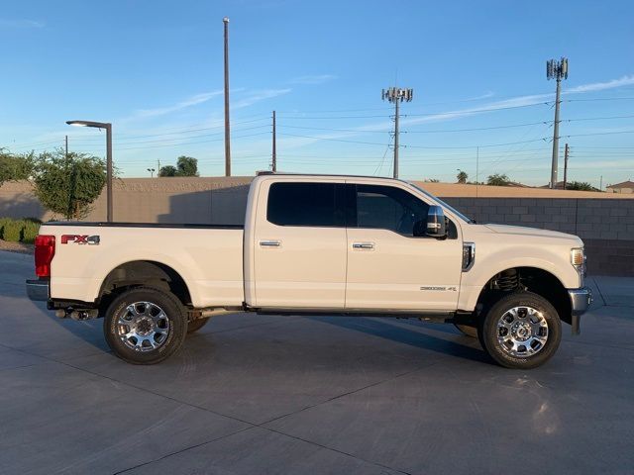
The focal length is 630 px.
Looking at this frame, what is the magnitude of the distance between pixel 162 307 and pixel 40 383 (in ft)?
4.79

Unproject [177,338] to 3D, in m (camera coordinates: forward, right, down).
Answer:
(7.07, -1.57, 1.15)

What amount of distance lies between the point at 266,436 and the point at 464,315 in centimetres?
317

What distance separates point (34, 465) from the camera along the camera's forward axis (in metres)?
4.43

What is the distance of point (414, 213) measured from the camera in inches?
282

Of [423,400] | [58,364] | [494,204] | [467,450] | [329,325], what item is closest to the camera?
[467,450]

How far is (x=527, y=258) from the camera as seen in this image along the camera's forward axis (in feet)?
22.9

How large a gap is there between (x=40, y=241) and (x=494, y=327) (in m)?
5.21

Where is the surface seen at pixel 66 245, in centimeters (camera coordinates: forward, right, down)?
(710, -283, 10)

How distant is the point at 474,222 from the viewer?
7379 millimetres

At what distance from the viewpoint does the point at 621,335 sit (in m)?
8.98

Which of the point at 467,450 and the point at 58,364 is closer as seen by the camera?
the point at 467,450

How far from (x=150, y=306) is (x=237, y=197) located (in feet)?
57.0

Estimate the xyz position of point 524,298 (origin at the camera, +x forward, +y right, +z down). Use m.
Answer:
(7.00, 2.32, 0.68)

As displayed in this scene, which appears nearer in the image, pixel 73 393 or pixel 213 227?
pixel 73 393

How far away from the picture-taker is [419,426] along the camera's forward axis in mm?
5277

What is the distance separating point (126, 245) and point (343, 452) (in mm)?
3679

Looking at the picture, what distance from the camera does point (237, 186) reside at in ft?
80.6

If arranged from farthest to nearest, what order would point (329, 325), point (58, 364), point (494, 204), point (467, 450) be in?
point (494, 204) > point (329, 325) > point (58, 364) > point (467, 450)

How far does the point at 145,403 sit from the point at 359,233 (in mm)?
2860

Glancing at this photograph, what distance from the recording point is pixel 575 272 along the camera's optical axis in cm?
705

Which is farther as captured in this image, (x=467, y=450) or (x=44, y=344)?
(x=44, y=344)

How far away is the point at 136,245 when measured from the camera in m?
7.08
